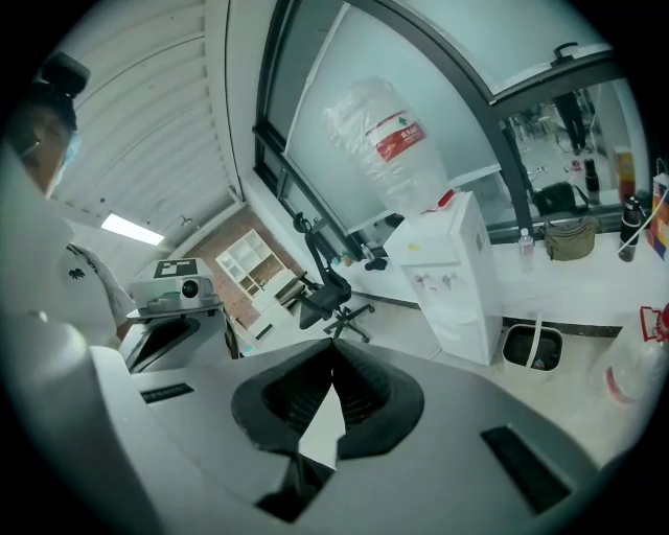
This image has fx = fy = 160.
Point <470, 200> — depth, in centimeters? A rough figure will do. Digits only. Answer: 41
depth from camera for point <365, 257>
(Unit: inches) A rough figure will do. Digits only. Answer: 79
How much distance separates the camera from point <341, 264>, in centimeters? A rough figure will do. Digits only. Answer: 248
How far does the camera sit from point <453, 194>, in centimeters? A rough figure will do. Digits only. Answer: 41
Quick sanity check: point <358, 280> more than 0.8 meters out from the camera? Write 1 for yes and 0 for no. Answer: 1
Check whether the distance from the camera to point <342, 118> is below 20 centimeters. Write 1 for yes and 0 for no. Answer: 0
